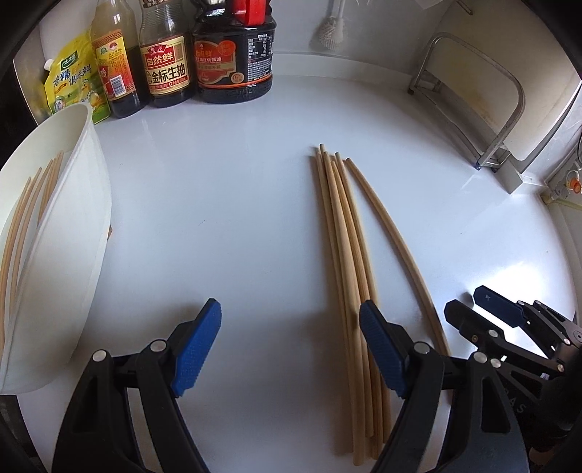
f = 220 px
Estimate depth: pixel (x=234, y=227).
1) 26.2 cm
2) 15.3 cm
2
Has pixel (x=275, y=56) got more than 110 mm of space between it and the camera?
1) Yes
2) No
1
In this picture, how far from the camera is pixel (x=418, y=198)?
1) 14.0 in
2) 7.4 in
2
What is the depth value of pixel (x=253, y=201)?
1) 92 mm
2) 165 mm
2
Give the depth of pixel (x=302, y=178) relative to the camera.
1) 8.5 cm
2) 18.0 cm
2
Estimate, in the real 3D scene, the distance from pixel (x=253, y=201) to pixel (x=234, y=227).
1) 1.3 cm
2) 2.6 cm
2
